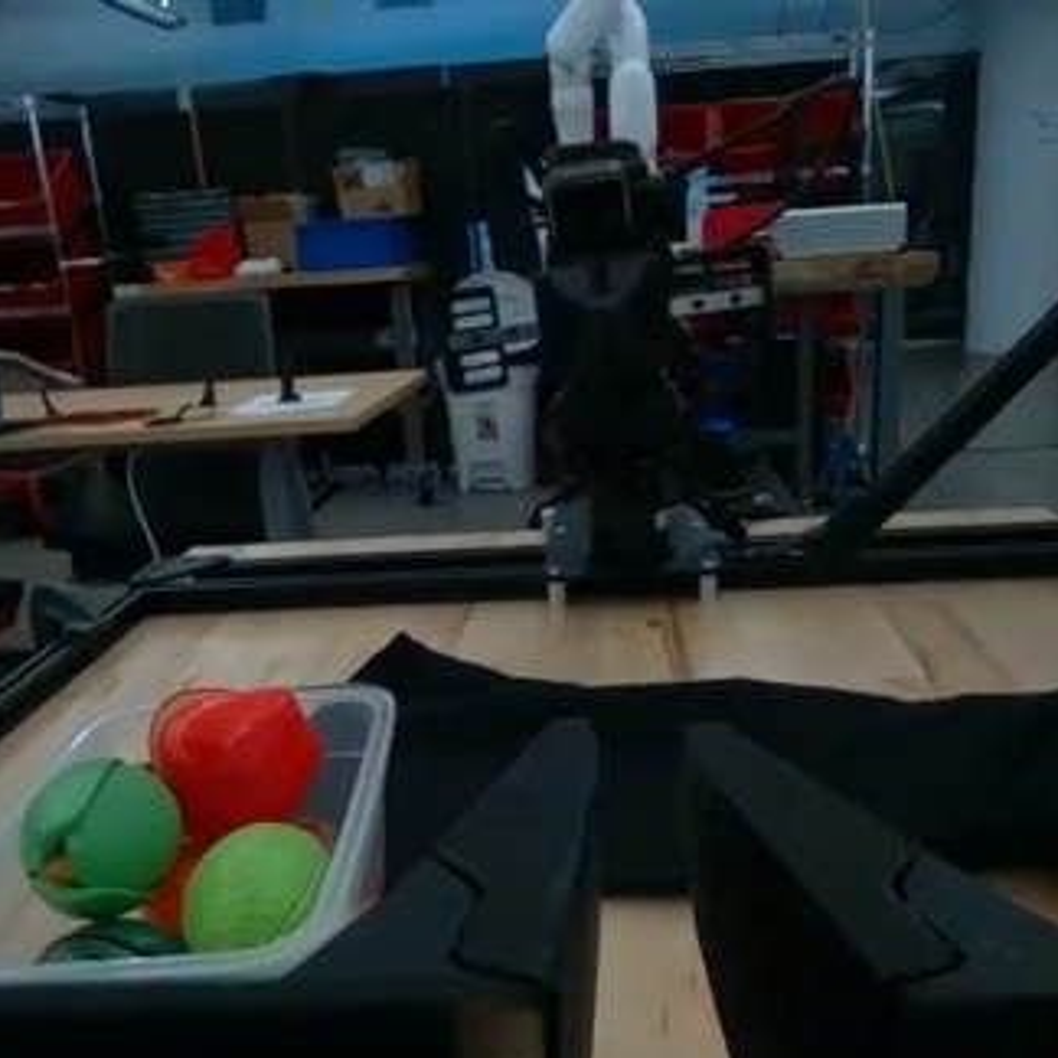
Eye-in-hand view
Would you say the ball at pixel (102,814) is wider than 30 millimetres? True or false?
true
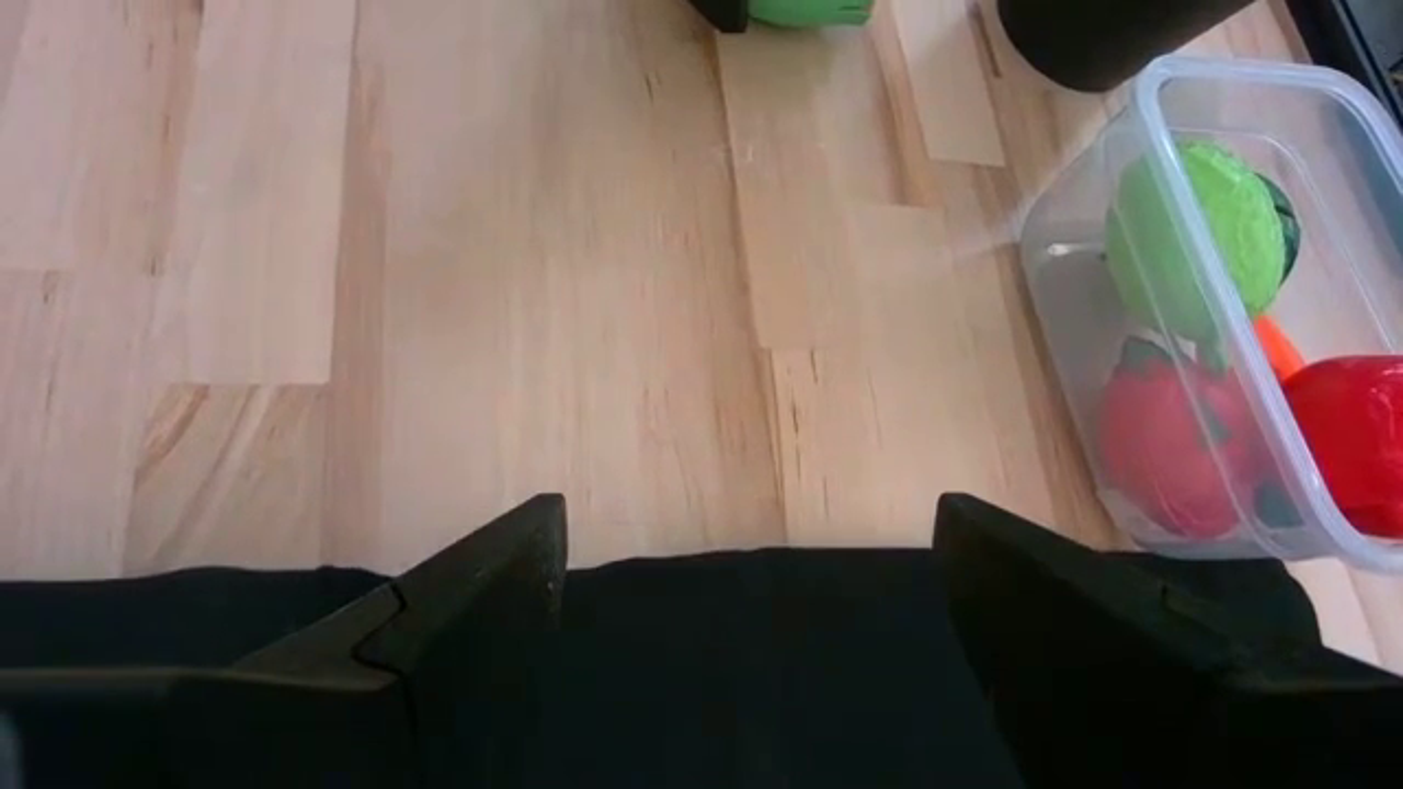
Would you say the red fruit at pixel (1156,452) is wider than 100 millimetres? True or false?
false
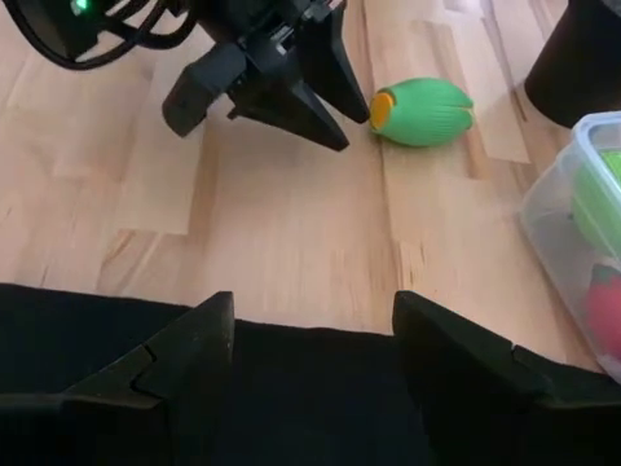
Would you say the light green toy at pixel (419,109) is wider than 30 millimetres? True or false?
true
